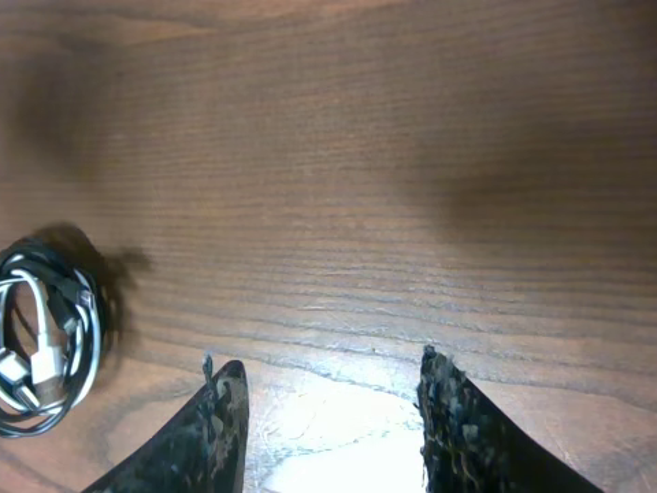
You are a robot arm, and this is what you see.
Pixel (478, 223) has a depth from the camera of 18.8cm.
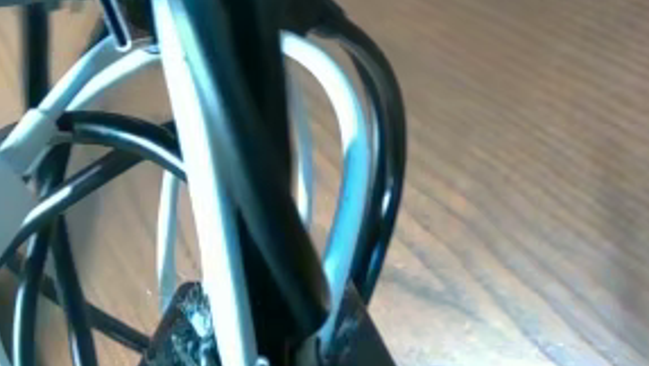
Pixel (595, 141) has a depth from the camera of 26.8cm.
